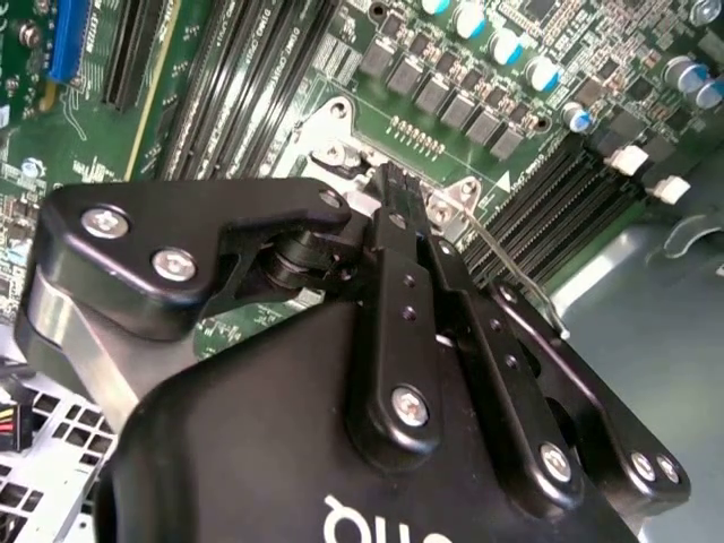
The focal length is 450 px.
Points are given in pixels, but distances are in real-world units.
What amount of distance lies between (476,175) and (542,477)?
4.80 inches

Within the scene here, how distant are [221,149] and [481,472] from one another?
140 mm

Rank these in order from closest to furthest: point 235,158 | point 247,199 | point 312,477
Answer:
point 312,477
point 247,199
point 235,158

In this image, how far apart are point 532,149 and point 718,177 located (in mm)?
63

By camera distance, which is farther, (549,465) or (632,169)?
(632,169)

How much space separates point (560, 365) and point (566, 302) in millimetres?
96

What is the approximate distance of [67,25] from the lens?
5.35 inches

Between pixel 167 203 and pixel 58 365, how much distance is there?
1.43 inches

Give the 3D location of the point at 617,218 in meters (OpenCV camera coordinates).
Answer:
(0.101, -0.020, 0.175)

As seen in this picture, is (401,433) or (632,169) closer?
(401,433)

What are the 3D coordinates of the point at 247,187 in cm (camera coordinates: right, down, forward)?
(-2.6, -1.9, 10.3)

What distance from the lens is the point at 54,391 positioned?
11.16 inches

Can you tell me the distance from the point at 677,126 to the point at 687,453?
0.350ft

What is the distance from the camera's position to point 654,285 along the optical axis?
0.162m

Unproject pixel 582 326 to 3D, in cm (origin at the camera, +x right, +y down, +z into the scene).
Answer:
(9.2, 2.3, 18.5)

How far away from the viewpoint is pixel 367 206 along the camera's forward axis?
5.55 inches

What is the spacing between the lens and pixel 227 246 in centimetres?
9.2

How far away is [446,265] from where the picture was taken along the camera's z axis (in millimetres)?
124

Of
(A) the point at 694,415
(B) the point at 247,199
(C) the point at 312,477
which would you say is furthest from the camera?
(A) the point at 694,415

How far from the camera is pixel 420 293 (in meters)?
0.097

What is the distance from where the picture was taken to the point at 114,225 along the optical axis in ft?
0.240

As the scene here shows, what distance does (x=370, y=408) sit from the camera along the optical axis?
65 mm

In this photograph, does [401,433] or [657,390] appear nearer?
[401,433]
